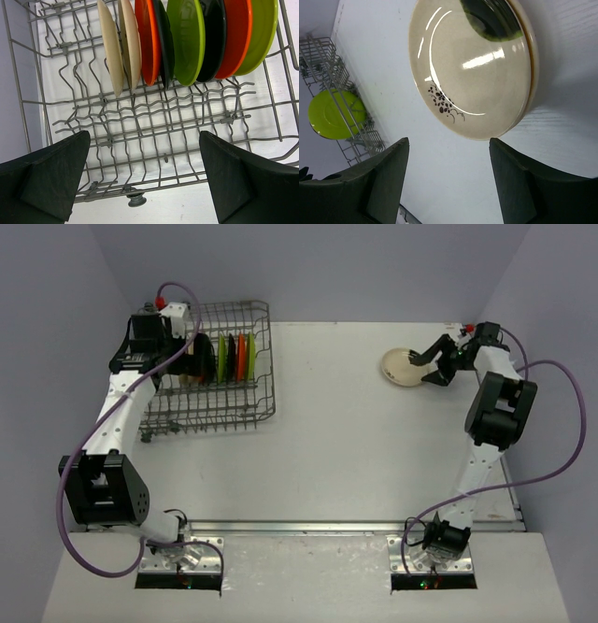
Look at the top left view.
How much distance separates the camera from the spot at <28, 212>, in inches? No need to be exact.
Around 3 in.
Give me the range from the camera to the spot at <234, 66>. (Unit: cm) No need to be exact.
25 cm or so.
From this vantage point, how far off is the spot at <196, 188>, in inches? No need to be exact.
14 in from the camera.
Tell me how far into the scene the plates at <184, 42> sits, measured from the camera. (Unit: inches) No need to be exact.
10 in or so.
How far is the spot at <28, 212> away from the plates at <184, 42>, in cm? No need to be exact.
The distance is about 26 cm.
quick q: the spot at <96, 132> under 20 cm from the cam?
No
